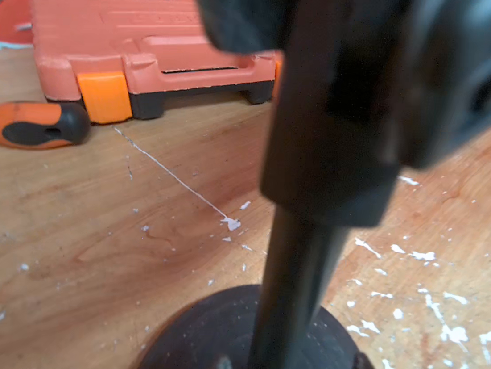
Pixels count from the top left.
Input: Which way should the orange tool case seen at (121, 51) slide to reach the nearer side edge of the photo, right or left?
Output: Left.
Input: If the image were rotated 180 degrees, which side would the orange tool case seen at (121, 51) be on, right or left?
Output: Right.
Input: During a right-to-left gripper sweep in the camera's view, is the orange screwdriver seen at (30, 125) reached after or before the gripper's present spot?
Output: After.
